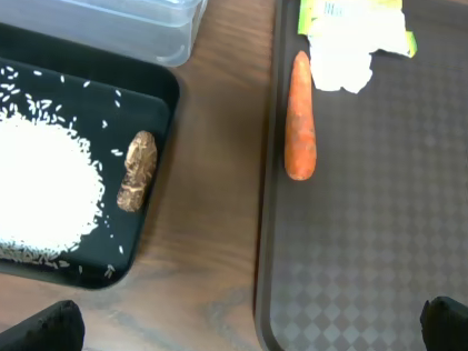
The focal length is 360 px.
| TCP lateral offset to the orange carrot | 4.2 cm to the right |
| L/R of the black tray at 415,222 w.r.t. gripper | Right |
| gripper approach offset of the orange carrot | 25.6 cm |
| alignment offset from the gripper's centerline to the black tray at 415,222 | 15.7 cm to the right; 11.0 cm down |
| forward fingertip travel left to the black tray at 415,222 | 23.1 cm |
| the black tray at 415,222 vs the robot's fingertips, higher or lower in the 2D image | Higher |
